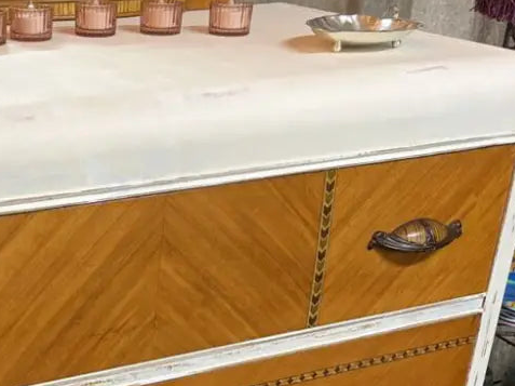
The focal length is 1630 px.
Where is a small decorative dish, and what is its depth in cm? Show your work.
Pixel: (363, 29)
Edges: (307, 24), (420, 28)
Size in the image = √((420 - 307)² + (28 - 24)²) = 113 px
Physical size ≈ 13.9 cm
Depth = focal length × physical size / size in the image = 1630 × 13.9 / 113 = 200.5 cm
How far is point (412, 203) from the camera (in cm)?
193.2
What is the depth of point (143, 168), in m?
1.745
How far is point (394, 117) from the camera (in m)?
1.860
